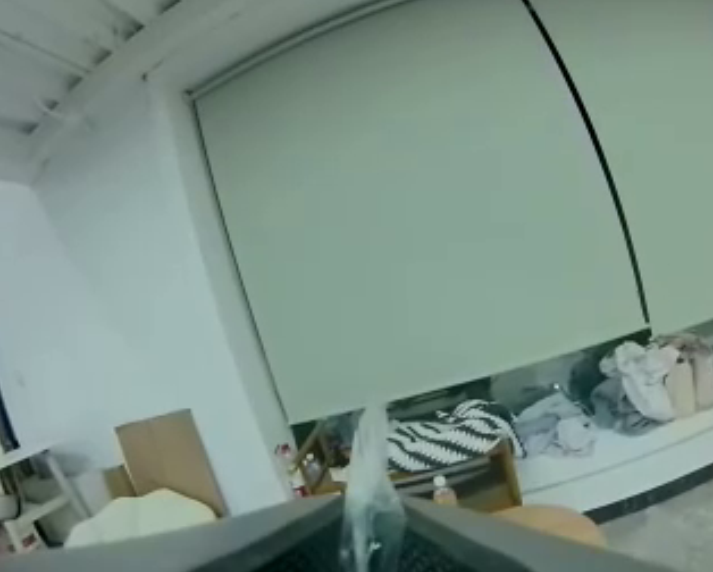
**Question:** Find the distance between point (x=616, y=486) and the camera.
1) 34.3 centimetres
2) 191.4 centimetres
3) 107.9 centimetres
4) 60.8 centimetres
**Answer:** 3)

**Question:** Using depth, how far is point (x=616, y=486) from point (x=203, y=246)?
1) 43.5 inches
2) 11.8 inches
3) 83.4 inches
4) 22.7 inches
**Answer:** 3)

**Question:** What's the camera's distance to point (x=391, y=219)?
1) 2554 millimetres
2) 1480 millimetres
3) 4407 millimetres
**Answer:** 2)

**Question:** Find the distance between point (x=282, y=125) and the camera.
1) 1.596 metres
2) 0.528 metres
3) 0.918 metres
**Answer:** 1)

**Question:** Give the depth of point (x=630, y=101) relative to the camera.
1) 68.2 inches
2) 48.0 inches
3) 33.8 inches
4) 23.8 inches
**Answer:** 2)

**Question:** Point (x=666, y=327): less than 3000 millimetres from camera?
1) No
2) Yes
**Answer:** 2)

